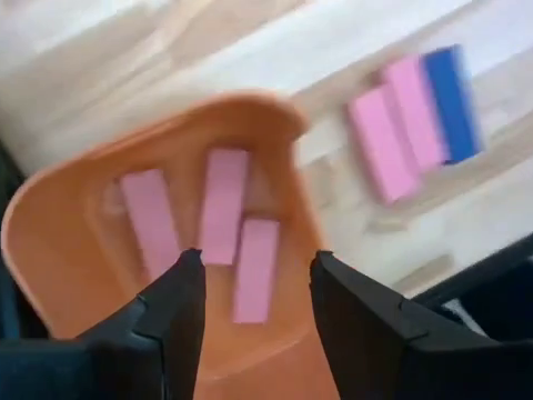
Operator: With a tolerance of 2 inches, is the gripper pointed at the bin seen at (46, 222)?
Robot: no
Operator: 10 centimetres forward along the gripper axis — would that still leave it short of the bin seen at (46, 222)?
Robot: no
